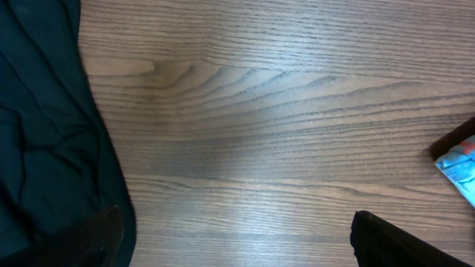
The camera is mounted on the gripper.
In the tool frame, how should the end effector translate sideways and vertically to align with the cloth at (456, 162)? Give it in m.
right 0.230m and down 0.065m
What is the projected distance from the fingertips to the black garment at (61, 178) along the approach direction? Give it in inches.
~5.3in
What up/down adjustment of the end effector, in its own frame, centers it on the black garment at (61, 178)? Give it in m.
down 0.081m
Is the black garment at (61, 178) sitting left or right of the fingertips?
left
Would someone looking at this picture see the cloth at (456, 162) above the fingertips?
yes
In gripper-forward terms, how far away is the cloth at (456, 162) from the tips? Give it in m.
~0.142m
